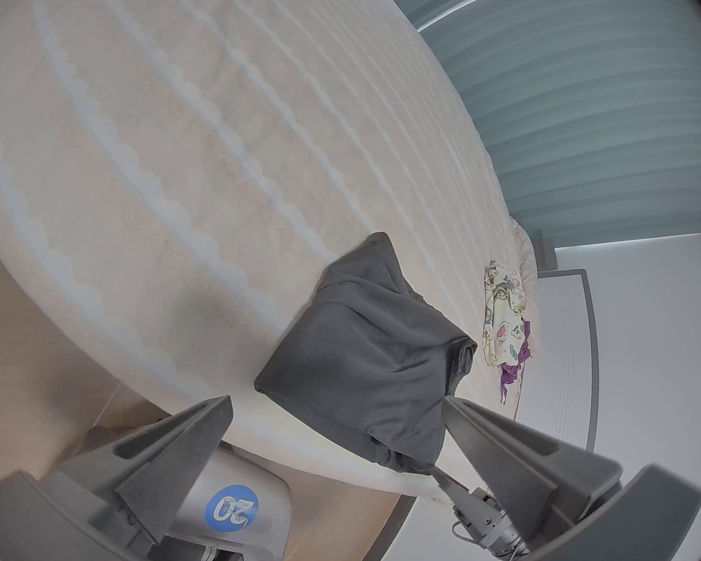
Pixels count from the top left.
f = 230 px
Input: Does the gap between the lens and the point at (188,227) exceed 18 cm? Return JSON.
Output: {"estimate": false}
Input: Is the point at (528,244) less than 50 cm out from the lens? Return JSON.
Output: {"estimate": false}
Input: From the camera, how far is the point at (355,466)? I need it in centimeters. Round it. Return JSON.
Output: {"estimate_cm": 22}
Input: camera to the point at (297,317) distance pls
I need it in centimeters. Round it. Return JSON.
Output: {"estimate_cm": 18}
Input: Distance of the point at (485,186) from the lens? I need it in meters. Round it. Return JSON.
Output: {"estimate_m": 0.80}
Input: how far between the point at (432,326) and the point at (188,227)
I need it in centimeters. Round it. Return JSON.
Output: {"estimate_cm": 27}
